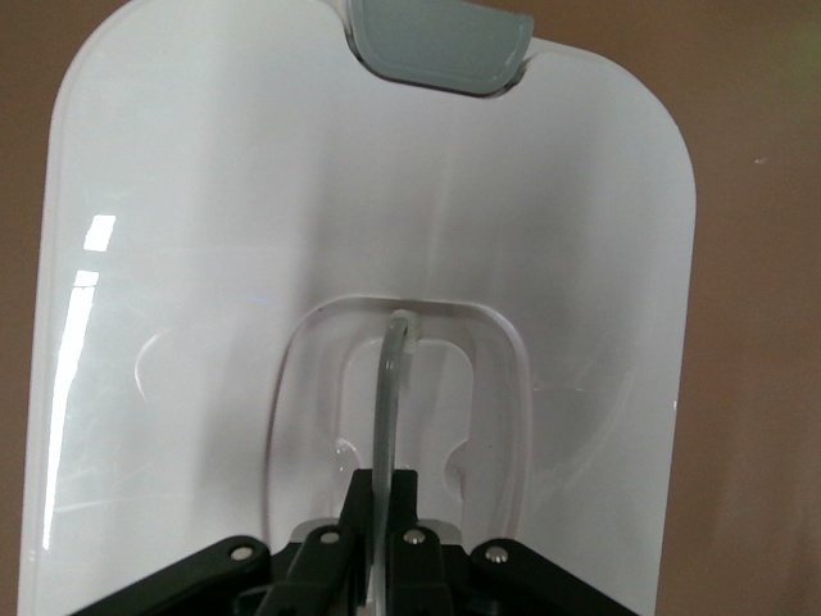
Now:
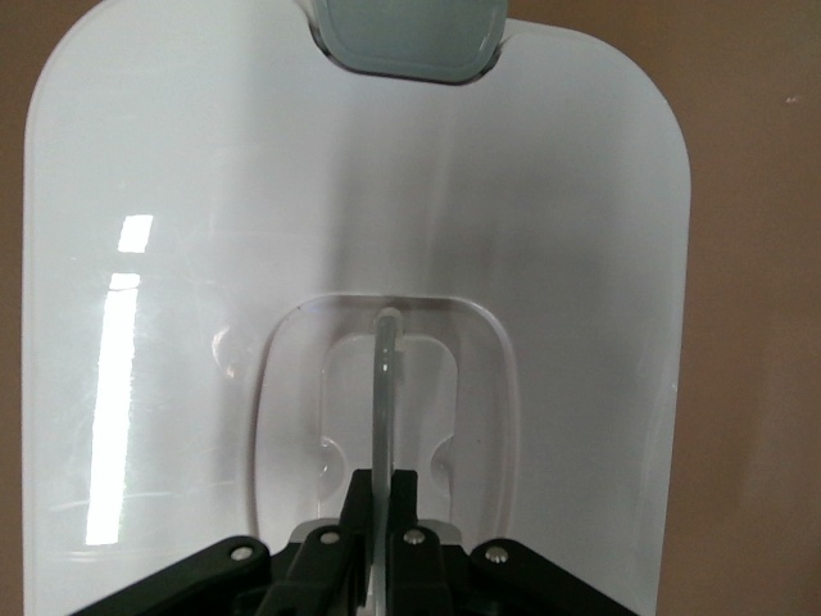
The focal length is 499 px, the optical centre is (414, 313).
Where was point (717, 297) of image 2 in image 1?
[693, 338]
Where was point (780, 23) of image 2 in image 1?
[748, 94]
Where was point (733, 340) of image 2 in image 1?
[707, 380]
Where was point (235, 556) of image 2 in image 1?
on the gripper
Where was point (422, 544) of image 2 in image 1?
on the gripper
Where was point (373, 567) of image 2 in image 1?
on the gripper
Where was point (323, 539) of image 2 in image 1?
on the gripper
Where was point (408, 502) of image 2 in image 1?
on the gripper
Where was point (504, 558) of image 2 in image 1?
on the gripper
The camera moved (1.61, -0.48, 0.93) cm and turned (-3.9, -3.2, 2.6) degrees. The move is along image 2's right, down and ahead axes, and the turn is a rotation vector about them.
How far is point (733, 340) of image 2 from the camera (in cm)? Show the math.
Same point in image 1: (707, 380)
Lens distortion: small
With the camera's turn undone = (707, 380) rotated by (3.9, 3.2, -2.6) degrees = (746, 333)
Parallax in x = 746 − 733 = 13 px
Pixels from centre = 746 − 414 = 332 px
Depth = (focal length × move right − pixels from centre × move ahead) ÷ parallax = (499 × 1.61 − 332 × 0.93) ÷ 13 = (803.39 − 308.76) ÷ 13 = 494.63 ÷ 13 = 38.0 cm
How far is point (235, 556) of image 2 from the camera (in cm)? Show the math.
Same point in image 1: it moves with the camera, so can't triangulate
Estimated depth ≈ 10.8 cm
